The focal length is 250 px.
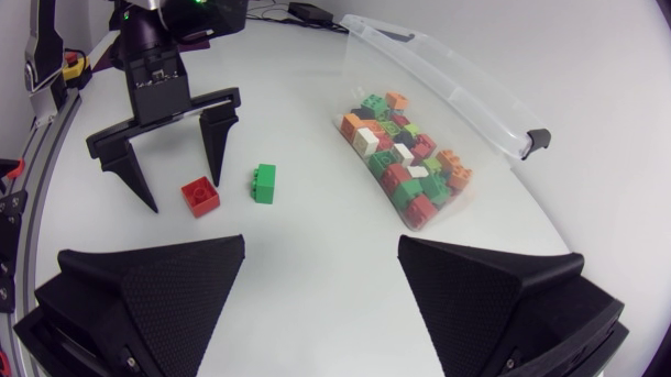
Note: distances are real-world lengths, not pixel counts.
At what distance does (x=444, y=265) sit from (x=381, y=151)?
25.9cm

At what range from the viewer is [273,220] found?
0.26 metres

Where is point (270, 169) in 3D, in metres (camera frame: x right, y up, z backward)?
(-0.071, 0.020, -0.265)

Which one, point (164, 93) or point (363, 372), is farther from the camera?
point (363, 372)

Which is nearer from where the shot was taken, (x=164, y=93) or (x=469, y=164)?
(x=164, y=93)

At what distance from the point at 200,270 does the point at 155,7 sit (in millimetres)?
218

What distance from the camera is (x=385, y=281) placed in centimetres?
24.8

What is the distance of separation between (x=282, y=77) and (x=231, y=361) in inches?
19.46

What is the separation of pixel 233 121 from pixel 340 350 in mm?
238

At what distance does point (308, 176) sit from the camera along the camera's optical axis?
31.7 centimetres

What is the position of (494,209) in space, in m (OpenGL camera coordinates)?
(0.283, -0.040, -0.381)

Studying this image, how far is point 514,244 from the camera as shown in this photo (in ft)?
1.11

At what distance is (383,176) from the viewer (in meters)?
0.33

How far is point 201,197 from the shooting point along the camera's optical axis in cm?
23.2

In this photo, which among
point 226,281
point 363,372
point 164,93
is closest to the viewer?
point 226,281

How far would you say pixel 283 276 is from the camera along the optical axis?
22.4 cm

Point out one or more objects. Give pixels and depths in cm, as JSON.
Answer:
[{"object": "red brick", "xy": [200, 198], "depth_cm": 23.2}, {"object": "green brick", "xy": [266, 181], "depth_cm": 25.2}]

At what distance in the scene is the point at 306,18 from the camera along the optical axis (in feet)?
2.79
